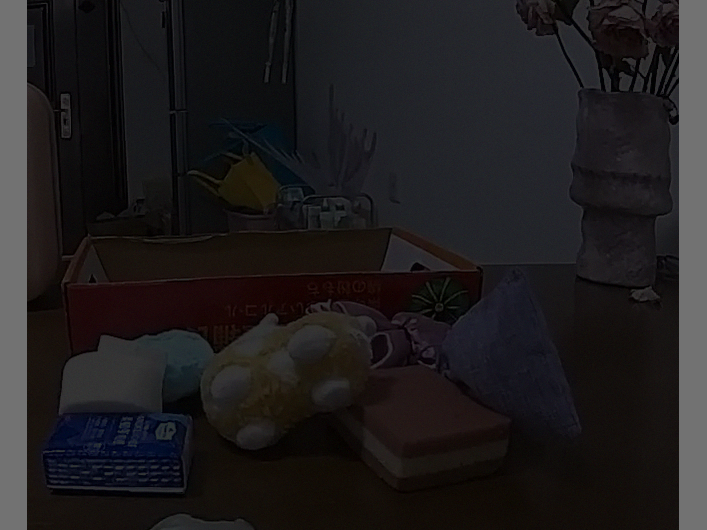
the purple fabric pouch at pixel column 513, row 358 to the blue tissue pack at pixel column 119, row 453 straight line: 212 millimetres.
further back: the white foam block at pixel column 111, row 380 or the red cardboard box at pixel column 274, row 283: The red cardboard box.
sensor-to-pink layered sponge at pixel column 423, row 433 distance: 384 millimetres.
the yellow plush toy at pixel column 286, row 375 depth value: 405 millimetres.
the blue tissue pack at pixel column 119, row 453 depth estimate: 354 millimetres.
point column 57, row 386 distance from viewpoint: 508 millimetres.
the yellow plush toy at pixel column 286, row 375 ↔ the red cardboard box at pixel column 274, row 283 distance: 160 millimetres.
